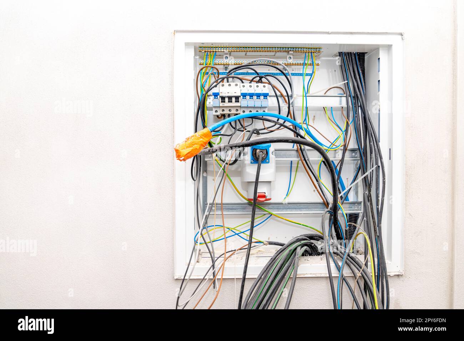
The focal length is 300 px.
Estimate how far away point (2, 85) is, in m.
0.73
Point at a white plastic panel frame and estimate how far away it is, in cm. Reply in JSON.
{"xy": [383, 120], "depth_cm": 75.5}
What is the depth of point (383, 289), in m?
0.72
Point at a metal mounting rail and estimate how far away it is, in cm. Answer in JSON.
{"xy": [310, 155], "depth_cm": 82.7}
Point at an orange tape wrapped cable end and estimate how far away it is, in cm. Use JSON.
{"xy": [192, 144], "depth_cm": 65.6}
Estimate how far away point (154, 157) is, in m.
0.73
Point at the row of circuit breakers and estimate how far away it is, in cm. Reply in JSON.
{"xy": [238, 98], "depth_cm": 73.6}
